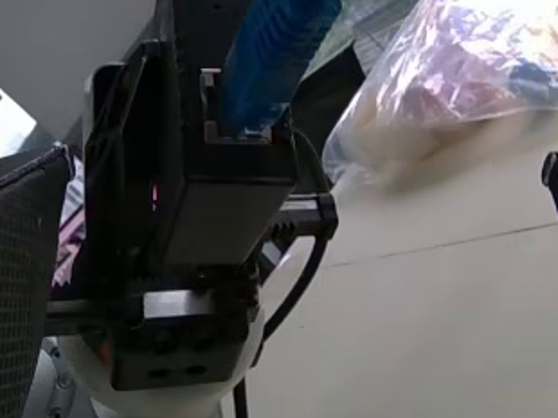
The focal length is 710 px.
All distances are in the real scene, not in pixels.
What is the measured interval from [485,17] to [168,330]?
459 millimetres

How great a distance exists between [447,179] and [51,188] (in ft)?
1.630

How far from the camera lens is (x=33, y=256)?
0.085 metres

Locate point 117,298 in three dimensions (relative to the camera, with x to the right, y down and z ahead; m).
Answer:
(-0.039, 0.021, 0.174)

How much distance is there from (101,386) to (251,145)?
0.110m

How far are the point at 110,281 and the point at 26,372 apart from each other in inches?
3.63

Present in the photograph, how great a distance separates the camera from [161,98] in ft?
0.463

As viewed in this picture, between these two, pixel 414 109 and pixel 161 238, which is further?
pixel 414 109

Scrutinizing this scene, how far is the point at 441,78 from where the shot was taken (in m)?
0.548

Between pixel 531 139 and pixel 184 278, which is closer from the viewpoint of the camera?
pixel 184 278

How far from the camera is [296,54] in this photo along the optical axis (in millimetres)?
92

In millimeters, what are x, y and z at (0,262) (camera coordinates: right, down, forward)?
(-30, 6, 75)

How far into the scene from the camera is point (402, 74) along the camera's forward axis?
0.606 meters

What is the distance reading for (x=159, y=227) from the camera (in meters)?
0.152

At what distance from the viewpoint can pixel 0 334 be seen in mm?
76

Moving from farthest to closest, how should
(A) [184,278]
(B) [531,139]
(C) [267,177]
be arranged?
(B) [531,139]
(A) [184,278]
(C) [267,177]

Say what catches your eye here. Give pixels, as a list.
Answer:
- cable (288, 44)

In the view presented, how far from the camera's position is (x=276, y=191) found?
0.122 meters
